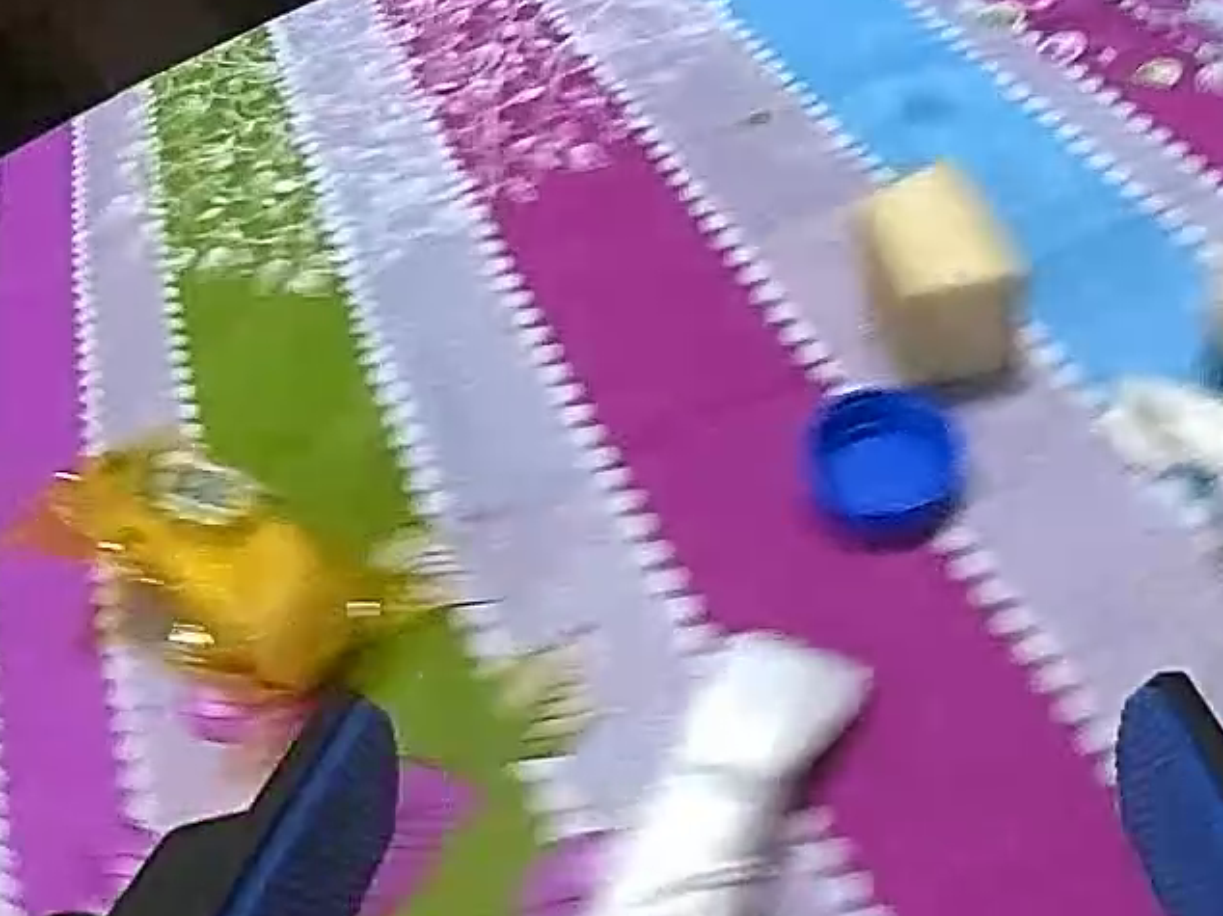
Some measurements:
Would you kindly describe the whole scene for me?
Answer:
A gripper with two dark blue-tipped fingers is held over a brightly striped fabric in purple, green, magenta, blue and pale lilac. On the fabric are a tan block, a round blue lid-like object, a shiny yellow-orange item and a white object near the bottom. The picture is blurred in places, and the top left corner is dark.
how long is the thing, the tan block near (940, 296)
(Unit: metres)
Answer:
About 0.059 meters.
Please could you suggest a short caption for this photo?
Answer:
Assorted items on colourful striped fabric
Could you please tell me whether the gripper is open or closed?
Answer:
It is open.
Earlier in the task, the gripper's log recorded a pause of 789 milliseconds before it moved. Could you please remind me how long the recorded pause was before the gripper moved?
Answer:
The recorded pause was 789 milliseconds.
